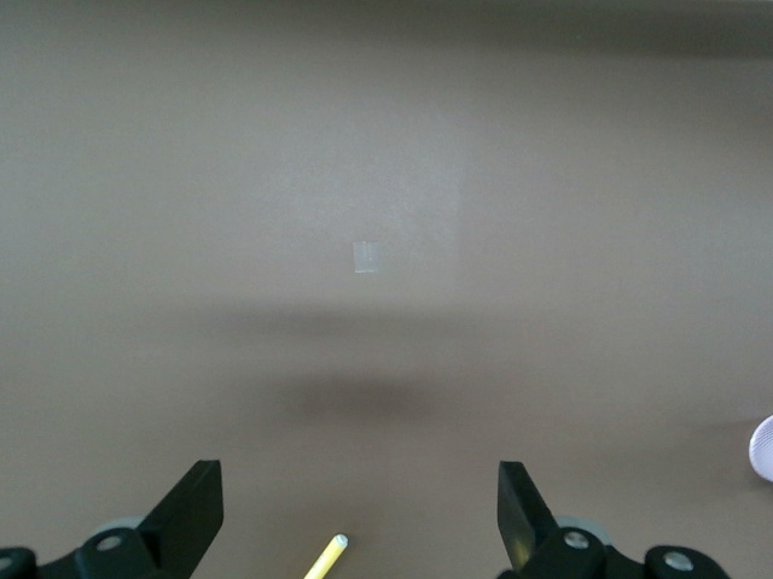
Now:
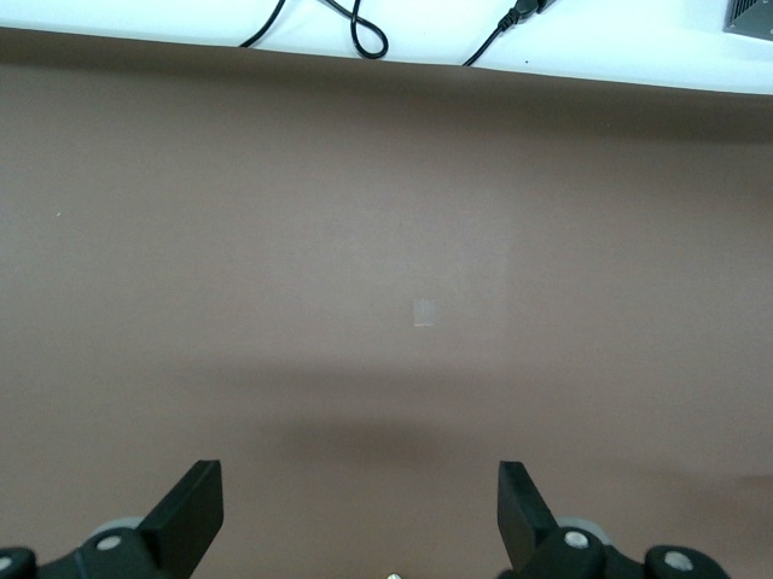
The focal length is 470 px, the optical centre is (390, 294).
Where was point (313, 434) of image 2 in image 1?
[246, 393]
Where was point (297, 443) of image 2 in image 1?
[229, 402]
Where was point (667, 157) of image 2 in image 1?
[644, 75]
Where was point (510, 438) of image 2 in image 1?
[461, 392]
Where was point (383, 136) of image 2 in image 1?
[315, 50]
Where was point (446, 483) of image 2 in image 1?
[393, 440]
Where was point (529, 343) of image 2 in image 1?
[483, 289]
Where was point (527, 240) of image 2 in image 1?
[482, 174]
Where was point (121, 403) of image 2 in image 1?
[27, 364]
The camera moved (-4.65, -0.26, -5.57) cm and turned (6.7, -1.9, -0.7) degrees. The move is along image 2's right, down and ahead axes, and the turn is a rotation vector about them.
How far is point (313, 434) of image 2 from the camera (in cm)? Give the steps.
In image 1: (246, 393)
Lens distortion: small
Corrected for the turn = (246, 393) rotated by (-6.7, 1.9, 0.7) degrees = (257, 449)
Shift in x = 257 - 313 = -56 px
Pixels from centre = 257 - 390 = -133 px
Depth = (focal length * move right - pixels from centre * move ahead) / shift = (470 * (-4.65) - (-133) * (-5.57)) / (-56) = (-2185.5 - 740.81) / (-56) = -2926.31 / (-56) = 52.3 cm
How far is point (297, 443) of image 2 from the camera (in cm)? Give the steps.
In image 1: (229, 402)
Lens distortion: small
Corrected for the turn = (229, 402) rotated by (-6.7, 1.9, 0.7) degrees = (239, 458)
Shift in x = 239 - 297 = -58 px
Pixels from centre = 239 - 390 = -151 px
Depth = (focal length * move right - pixels from centre * move ahead) / shift = (470 * (-4.65) - (-151) * (-5.57)) / (-58) = (-2185.5 - 841.07) / (-58) = -3026.57 / (-58) = 52.2 cm
